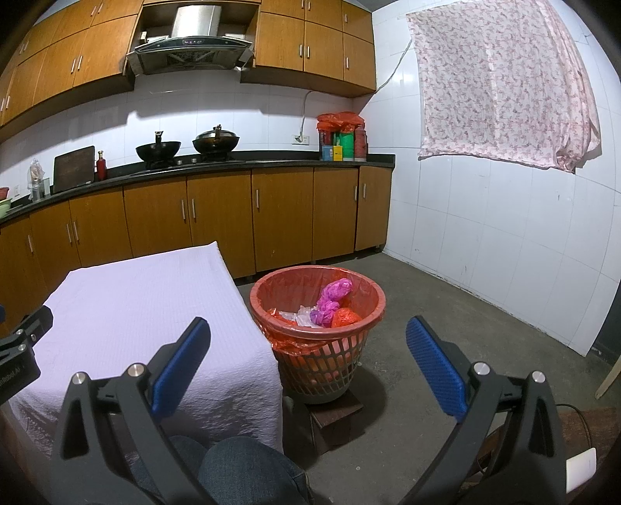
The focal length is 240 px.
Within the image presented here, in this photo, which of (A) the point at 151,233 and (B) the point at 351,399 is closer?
(B) the point at 351,399

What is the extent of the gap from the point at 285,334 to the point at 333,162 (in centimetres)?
134.4

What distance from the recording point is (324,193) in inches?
60.13

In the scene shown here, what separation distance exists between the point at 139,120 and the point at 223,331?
1778 mm

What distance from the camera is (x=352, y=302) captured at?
56.2 cm

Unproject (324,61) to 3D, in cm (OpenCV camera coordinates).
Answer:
(11.9, -145.0, 137.3)

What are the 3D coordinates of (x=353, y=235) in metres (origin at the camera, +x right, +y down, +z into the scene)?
(0.334, -0.135, 1.759)

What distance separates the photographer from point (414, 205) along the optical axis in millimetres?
1627

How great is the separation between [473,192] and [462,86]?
2.545 ft

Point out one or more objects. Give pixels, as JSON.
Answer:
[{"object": "red basket", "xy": [372, 306]}]

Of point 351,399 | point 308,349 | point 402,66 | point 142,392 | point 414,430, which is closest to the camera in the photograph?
point 142,392

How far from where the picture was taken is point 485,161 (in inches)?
41.92

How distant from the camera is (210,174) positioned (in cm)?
115.7

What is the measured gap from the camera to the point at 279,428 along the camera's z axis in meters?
0.317

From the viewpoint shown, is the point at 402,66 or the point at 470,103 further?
the point at 402,66

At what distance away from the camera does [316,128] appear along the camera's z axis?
6.256 feet

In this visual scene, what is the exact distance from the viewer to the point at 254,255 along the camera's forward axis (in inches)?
56.79

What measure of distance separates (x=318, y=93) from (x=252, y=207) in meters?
1.321
